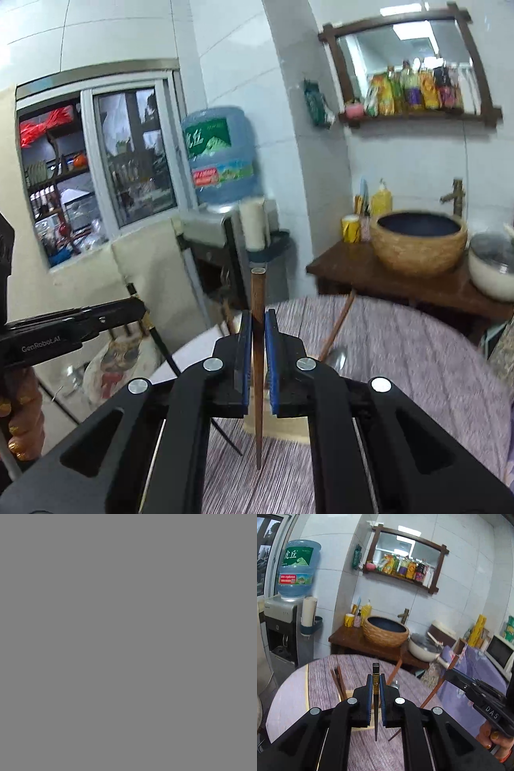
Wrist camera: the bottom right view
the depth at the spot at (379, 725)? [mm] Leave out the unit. 370
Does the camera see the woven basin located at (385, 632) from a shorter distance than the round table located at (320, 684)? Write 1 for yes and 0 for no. 0
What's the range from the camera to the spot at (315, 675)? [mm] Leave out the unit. 466
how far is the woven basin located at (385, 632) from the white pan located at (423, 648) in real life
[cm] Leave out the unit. 28.8
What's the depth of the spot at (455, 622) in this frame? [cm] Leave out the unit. 119.5
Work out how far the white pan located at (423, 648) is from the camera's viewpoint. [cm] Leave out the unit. 83.1
